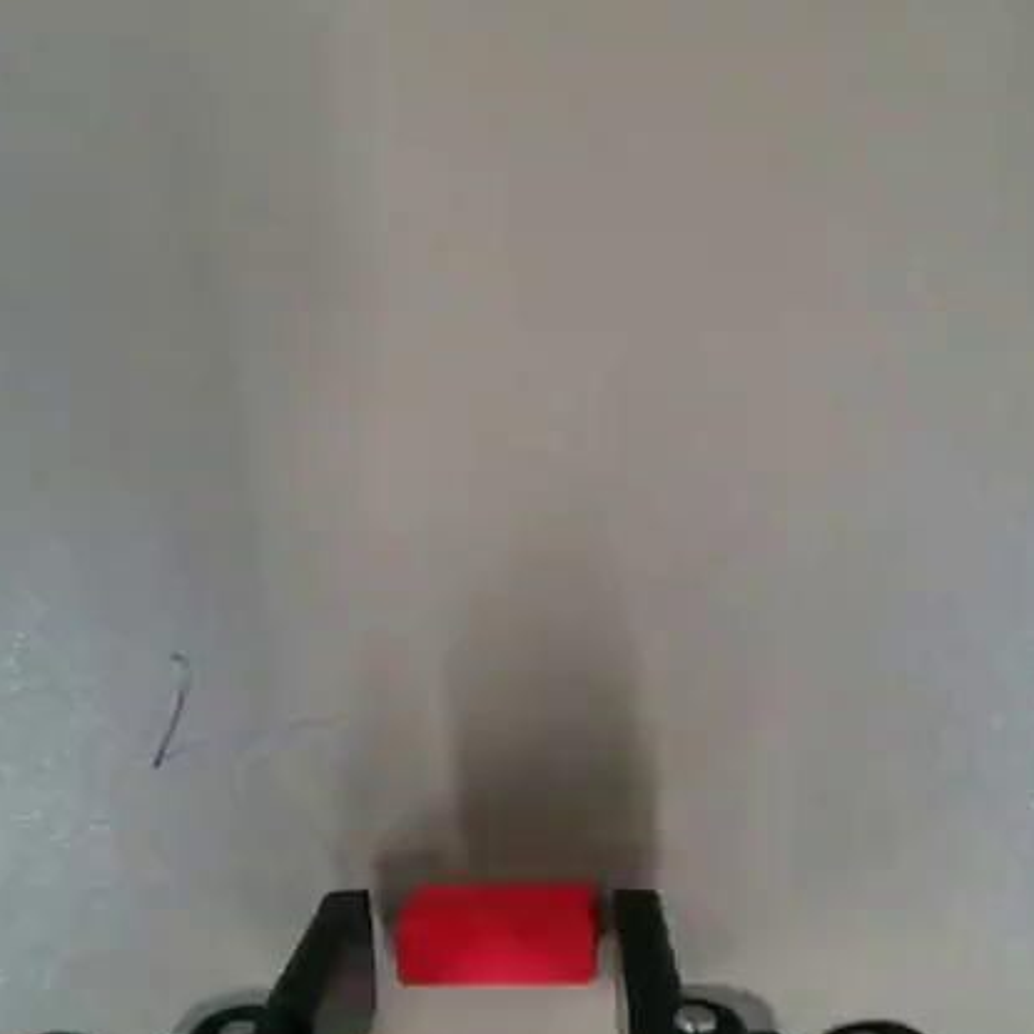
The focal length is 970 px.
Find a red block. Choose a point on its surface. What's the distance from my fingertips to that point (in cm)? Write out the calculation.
Where the fingertips would meet: pixel (498, 932), depth ≈ 15.6 cm
Red block: pixel (507, 933), depth ≈ 14.9 cm
Ahead = object depth - fingertip depth = 14.9 - 15.6 = -0.7 cm
Right of the fingertips ≈ 0.2 cm
Down from the fingertips ≈ -0.2 cm
Distance = sqrt(ahead^2 + right^2 + down^2) = sqrt((-0.7)^2 + 0.2^2 + (-0.2)^2) = 0.8 cm
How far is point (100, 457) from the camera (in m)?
0.154
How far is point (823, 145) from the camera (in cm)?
13.8
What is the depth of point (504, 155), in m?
0.141
